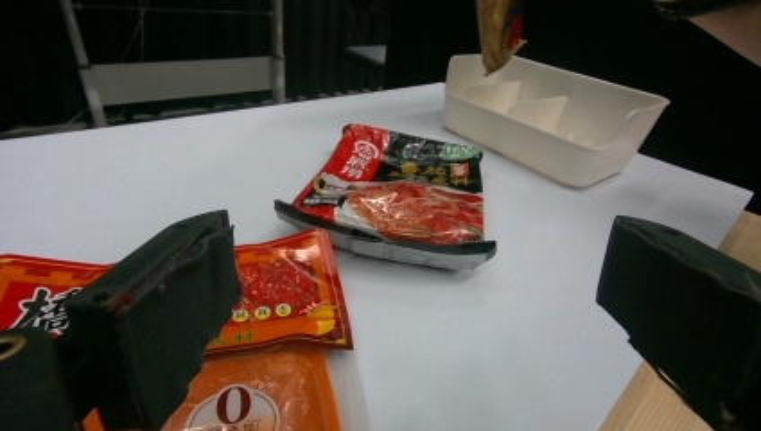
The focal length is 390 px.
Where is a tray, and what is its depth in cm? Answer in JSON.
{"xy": [575, 149], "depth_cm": 39.7}
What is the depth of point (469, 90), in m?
0.508
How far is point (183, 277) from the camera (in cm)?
6.6
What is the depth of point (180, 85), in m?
1.634
